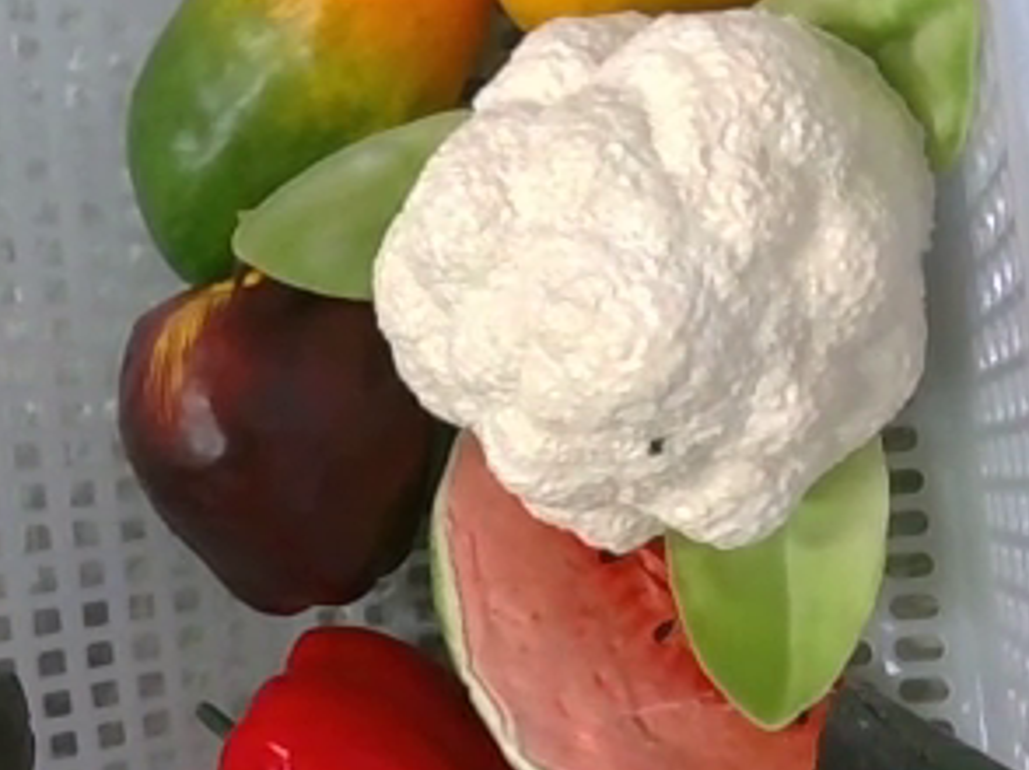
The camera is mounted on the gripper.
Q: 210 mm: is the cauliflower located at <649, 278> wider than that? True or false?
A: false
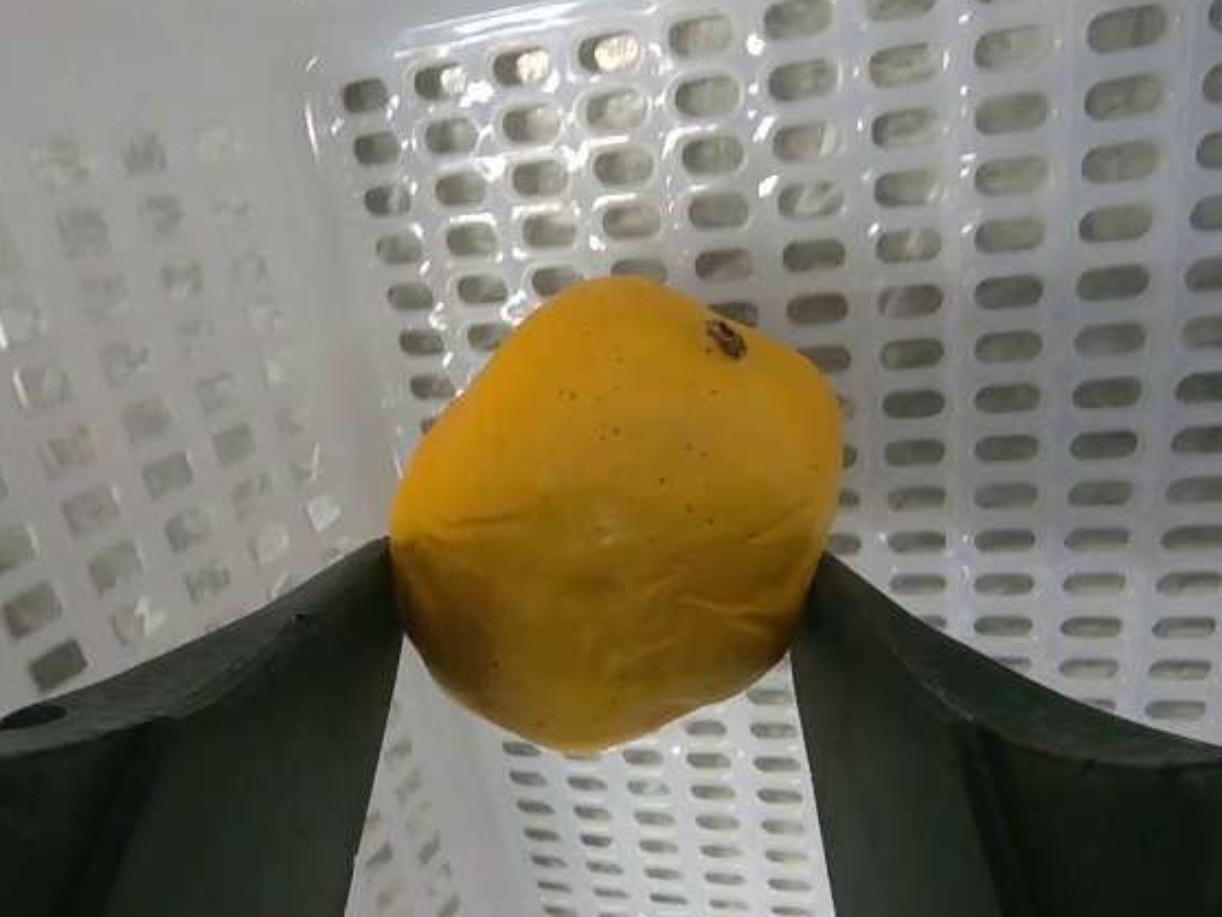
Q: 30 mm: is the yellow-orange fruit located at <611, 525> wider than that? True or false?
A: true
